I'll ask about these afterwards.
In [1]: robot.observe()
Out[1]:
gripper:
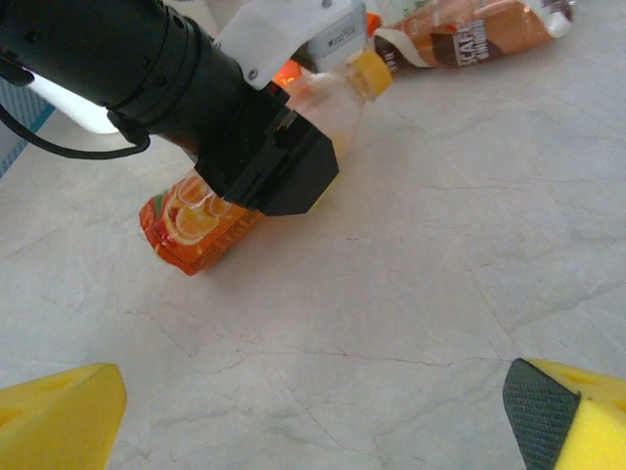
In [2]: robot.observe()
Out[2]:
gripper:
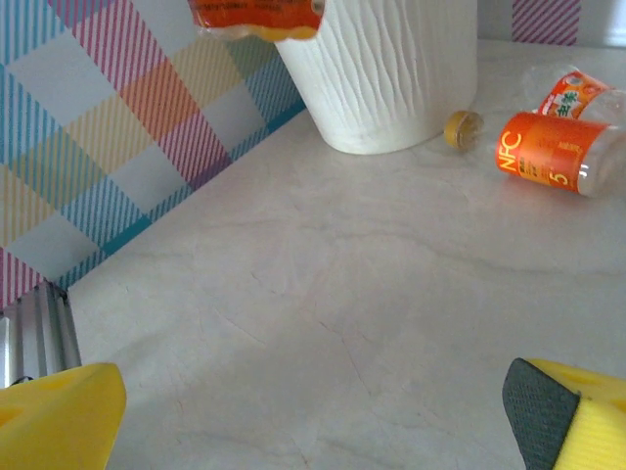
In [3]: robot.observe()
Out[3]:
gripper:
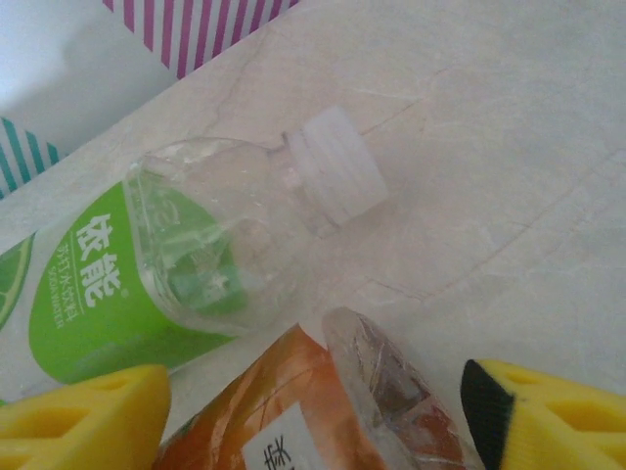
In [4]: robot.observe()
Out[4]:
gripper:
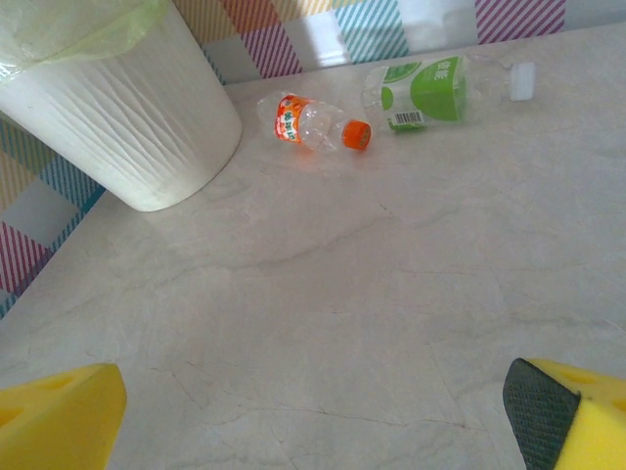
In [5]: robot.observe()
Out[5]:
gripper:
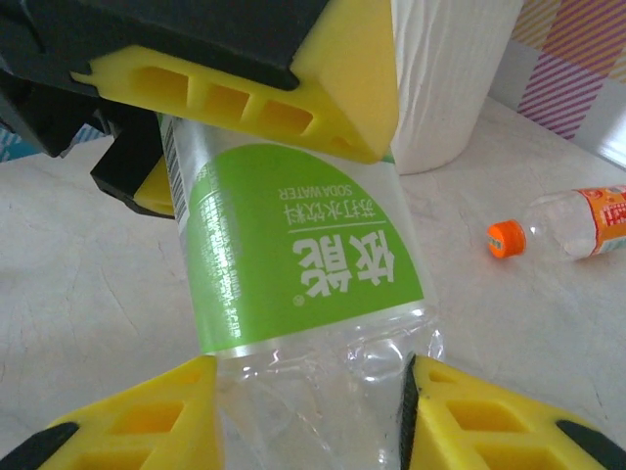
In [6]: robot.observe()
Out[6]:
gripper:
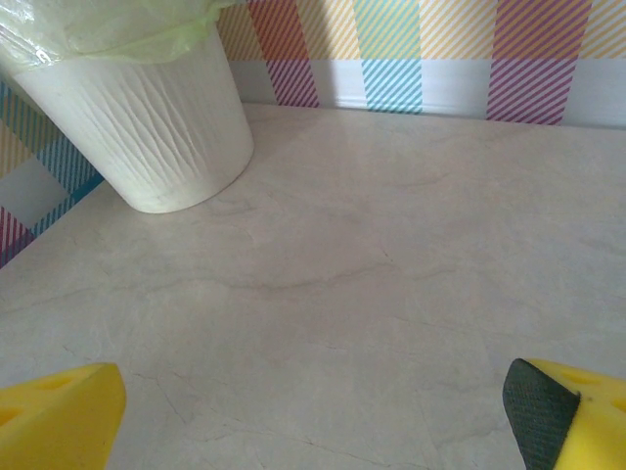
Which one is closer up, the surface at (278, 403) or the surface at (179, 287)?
The surface at (278, 403).

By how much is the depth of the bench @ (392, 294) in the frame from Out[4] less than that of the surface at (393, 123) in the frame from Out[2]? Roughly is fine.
0.13 m.

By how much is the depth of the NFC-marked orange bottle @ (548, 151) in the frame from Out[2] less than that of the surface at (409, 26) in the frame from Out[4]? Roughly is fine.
0.17 m.

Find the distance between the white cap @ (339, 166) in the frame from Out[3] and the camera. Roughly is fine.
Approximately 0.10 m.

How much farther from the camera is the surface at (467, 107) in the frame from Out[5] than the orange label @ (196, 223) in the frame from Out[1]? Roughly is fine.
0.13 m.

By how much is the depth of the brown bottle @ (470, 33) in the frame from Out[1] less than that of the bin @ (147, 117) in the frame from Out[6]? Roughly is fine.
0.16 m.

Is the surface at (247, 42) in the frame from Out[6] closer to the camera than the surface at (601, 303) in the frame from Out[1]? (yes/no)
No.

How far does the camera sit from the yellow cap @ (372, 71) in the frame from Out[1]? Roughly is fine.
Approximately 0.26 m.

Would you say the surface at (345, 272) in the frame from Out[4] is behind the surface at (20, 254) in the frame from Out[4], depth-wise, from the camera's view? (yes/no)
No.

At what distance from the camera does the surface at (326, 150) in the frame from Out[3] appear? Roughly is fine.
Approximately 0.10 m.

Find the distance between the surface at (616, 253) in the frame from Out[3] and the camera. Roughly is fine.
Approximately 0.11 m.

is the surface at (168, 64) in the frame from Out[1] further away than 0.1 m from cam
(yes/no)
Yes.

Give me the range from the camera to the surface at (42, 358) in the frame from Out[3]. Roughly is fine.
Approximately 0.10 m.

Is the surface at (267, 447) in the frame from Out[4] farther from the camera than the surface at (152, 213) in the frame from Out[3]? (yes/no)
Yes.

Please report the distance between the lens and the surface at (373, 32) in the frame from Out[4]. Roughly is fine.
Approximately 0.51 m.

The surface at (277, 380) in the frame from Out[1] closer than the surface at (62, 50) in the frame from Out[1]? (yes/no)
No.

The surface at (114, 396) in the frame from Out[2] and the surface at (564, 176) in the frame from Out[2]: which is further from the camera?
The surface at (564, 176) in the frame from Out[2].

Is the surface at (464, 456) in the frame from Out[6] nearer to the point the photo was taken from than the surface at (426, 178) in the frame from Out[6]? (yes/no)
Yes.

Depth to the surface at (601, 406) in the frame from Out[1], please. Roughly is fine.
Approximately 0.07 m.

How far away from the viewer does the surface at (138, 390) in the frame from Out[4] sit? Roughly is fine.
Approximately 0.37 m.

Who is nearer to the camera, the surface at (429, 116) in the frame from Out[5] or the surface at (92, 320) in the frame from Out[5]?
The surface at (92, 320) in the frame from Out[5].

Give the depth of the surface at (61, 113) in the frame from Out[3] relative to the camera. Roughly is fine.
Approximately 0.21 m.

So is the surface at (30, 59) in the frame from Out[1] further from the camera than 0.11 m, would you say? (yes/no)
Yes.

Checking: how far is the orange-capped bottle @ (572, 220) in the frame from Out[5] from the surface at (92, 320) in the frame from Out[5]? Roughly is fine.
Approximately 0.40 m.

